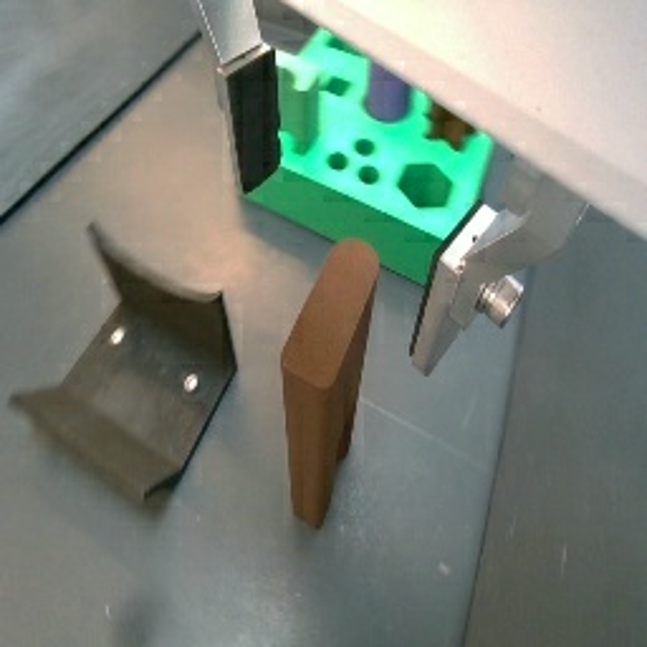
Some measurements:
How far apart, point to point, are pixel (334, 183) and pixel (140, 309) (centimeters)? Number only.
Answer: 19.0
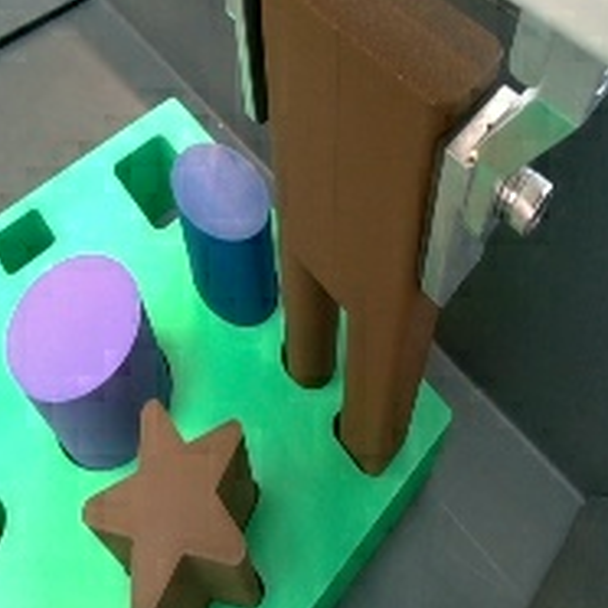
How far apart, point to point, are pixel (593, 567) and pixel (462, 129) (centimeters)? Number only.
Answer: 20.1
